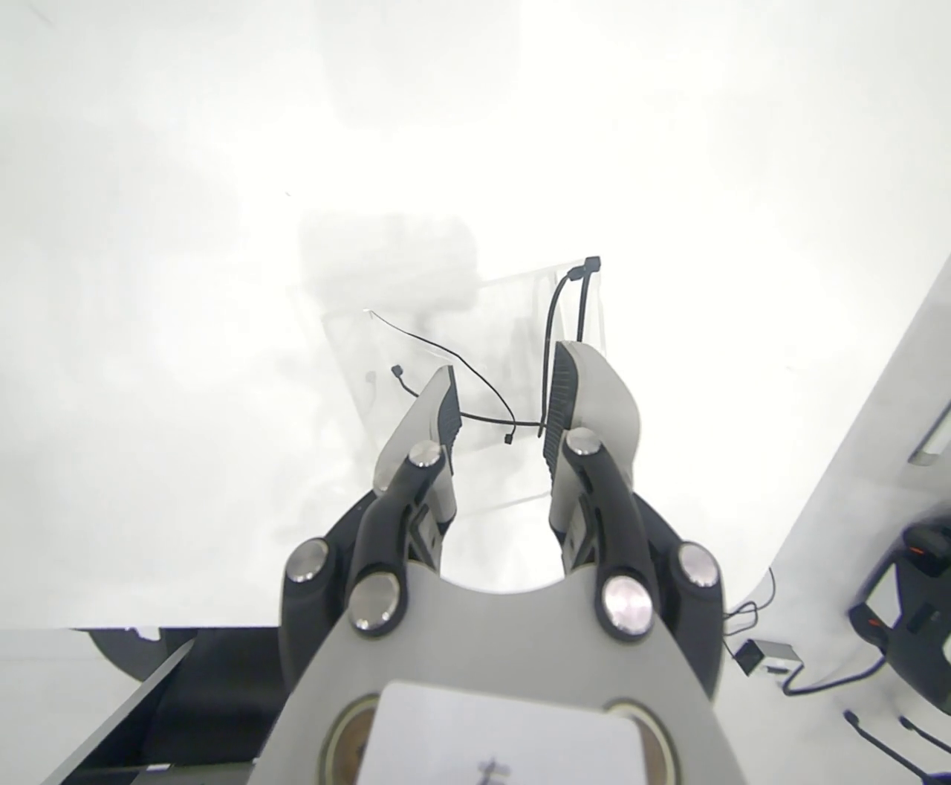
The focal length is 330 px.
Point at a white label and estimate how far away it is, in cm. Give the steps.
Location: (431, 734)
Edges: (371, 733), (639, 733)
Apparent size = 639 - 371 = 268 px
True size ≈ 3.5 cm
Distance = focal length × true size / apparent size = 330 × 3.5 / 268 = 4.3 cm
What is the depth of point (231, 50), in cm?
11.4
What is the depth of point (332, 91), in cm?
12.2
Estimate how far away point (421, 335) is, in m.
0.156
